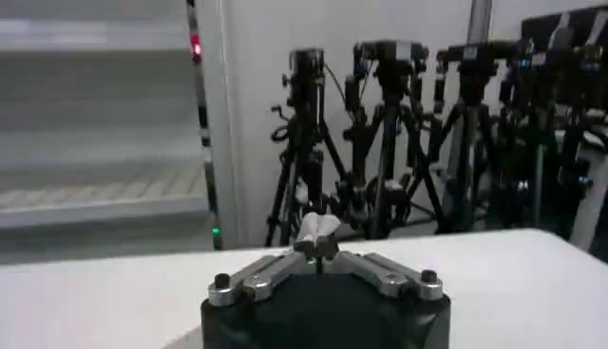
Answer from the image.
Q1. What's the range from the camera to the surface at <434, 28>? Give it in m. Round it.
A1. ~1.34 meters

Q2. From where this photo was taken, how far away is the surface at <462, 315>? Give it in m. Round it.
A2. ~0.28 meters

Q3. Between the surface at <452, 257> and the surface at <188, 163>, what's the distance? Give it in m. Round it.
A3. ~0.86 meters

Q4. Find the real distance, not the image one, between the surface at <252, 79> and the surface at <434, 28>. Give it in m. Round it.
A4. ~0.81 meters

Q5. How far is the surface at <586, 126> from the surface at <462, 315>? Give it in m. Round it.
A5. ~0.94 meters

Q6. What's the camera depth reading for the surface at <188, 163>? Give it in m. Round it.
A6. ~1.01 meters

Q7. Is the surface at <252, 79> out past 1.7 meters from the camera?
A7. no

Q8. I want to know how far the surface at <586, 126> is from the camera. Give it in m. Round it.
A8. ~0.89 meters

